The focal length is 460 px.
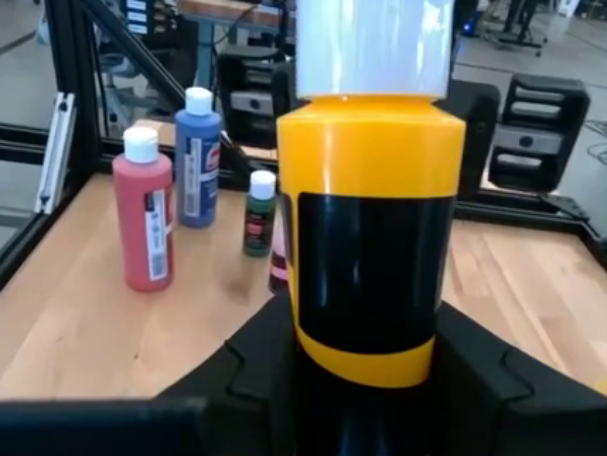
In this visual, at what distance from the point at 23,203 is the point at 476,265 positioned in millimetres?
1873

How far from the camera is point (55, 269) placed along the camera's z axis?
18.70 inches

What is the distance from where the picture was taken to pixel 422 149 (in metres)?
0.069

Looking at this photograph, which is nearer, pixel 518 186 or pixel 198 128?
pixel 518 186

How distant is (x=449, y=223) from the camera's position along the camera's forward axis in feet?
0.257

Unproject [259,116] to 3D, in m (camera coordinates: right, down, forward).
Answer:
(-0.025, -0.063, 0.262)

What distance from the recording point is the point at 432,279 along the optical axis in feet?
0.254

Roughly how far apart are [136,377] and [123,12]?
172.8cm

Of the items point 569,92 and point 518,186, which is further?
point 518,186

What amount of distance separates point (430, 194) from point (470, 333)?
2.6cm

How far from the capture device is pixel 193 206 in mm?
548

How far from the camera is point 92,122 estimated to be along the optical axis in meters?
0.596

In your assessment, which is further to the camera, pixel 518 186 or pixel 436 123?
pixel 518 186

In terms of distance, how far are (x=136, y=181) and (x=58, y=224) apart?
0.664ft

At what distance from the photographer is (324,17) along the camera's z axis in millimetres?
71

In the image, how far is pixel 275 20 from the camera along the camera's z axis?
1.659 m

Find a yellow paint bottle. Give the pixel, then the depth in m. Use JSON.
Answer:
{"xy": [372, 232], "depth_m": 0.072}

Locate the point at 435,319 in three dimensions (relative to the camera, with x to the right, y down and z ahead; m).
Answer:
(0.024, 0.017, 0.083)
